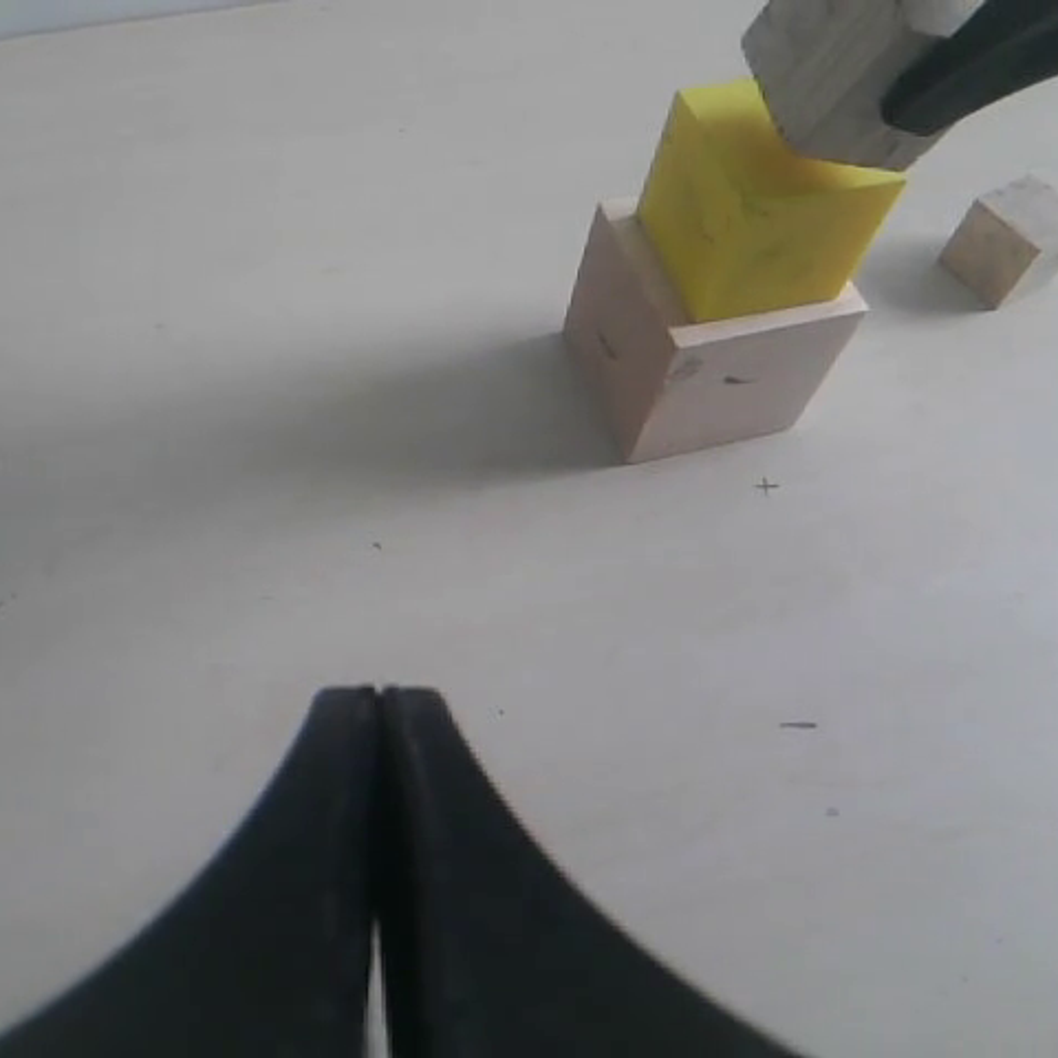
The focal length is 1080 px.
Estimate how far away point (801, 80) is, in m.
0.332
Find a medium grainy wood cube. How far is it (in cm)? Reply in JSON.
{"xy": [1021, 232], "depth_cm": 49.8}
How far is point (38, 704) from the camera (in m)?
0.399
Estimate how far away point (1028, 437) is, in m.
0.480
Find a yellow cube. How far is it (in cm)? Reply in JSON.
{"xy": [757, 225], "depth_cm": 36.8}
